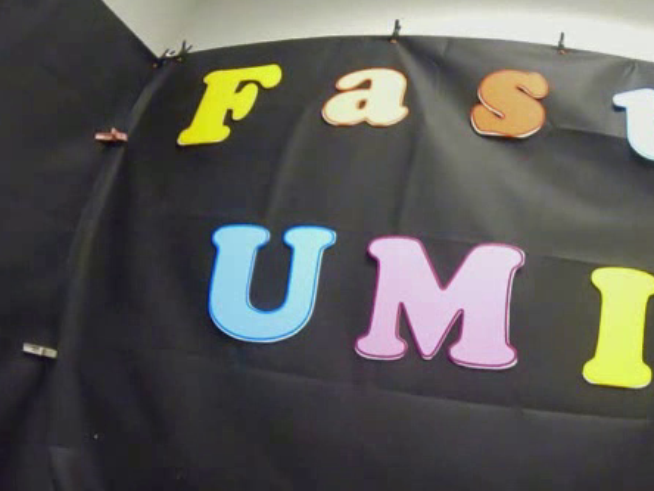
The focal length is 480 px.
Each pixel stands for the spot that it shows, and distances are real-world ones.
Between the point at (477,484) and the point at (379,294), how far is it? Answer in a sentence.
The segment joining the point at (379,294) and the point at (477,484) has a length of 537 mm.

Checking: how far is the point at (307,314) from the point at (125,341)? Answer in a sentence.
The segment joining the point at (307,314) and the point at (125,341) has a length of 589 mm.

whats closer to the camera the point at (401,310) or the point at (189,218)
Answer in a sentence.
When the point at (401,310) and the point at (189,218) are compared by distance to the camera, the closer is the point at (401,310).

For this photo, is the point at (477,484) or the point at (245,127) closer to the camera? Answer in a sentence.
Looking at the point at (477,484) and the point at (245,127), the camera sits closer to the point at (477,484).

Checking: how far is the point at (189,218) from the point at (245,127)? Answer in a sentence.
From the point at (189,218) to the point at (245,127) it is 334 mm.

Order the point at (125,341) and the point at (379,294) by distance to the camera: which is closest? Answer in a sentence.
Between the point at (379,294) and the point at (125,341), the nearer to the camera turns out to be the point at (379,294).

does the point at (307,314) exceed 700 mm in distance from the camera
Yes

